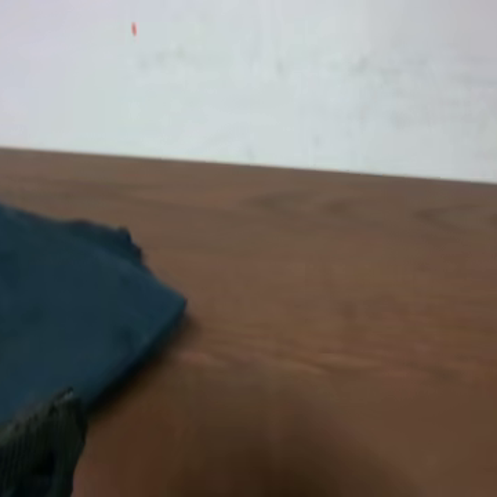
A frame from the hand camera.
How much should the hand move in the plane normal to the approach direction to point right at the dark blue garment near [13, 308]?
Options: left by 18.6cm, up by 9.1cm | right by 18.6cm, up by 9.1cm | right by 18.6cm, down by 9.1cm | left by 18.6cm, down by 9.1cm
left by 18.6cm, down by 9.1cm
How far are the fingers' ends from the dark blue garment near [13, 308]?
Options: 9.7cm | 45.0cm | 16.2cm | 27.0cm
27.0cm
